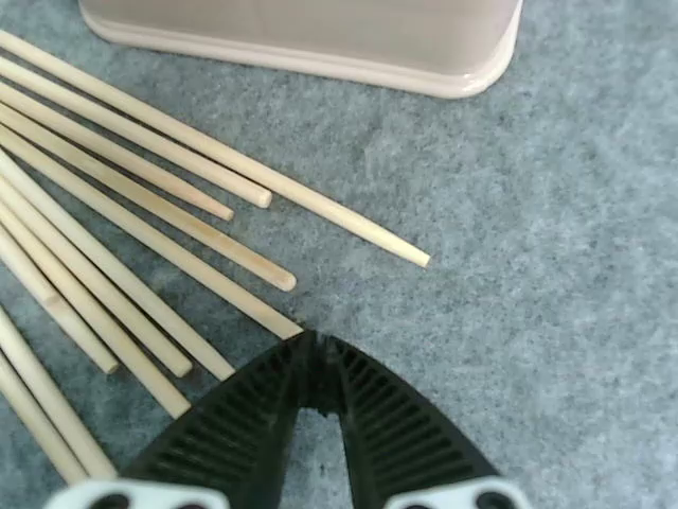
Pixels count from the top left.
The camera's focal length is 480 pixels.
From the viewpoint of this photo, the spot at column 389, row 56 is 139 mm away.
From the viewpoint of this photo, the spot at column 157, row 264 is 145 mm away.
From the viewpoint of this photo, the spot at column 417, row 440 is 89 mm away.
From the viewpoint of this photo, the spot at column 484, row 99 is 145 mm away.
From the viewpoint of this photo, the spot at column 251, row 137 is 149 mm away.
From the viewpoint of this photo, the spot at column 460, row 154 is 143 mm away.
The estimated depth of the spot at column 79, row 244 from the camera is 145 mm.
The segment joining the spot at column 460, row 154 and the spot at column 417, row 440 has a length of 86 mm.
